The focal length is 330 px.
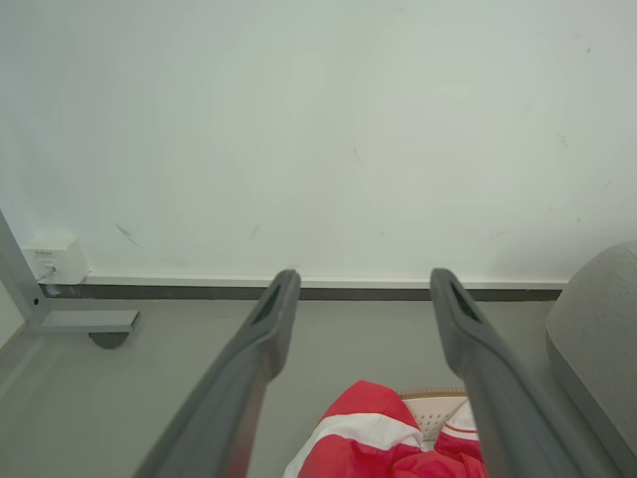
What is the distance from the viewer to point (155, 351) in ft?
2.262

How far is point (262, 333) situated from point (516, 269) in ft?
2.926

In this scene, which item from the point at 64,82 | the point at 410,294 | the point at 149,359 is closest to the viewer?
the point at 64,82

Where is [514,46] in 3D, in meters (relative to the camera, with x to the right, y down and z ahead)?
(0.347, -0.344, 0.543)

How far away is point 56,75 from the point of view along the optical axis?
1.909 feet

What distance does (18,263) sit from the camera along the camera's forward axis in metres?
0.600

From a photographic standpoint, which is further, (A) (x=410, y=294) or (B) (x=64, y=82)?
(A) (x=410, y=294)

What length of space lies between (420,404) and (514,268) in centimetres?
52.5

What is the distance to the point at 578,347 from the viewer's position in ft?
1.678

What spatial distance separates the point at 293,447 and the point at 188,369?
0.263m

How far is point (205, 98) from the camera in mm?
598

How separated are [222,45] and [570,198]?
2.564 ft

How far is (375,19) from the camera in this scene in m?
0.532

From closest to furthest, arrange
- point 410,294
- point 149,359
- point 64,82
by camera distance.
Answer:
point 64,82
point 149,359
point 410,294

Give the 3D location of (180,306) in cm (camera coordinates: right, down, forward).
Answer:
(-32.4, 15.9, 80.0)

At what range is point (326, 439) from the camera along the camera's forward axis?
368mm

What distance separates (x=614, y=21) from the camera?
0.513 m

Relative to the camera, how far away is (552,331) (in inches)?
22.90

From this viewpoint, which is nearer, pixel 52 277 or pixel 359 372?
pixel 359 372

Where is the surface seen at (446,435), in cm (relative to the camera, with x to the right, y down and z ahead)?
(18.5, 28.6, 43.9)

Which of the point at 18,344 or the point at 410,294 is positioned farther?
the point at 410,294

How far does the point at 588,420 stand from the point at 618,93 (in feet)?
2.068

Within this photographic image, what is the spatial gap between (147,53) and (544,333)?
101.2cm
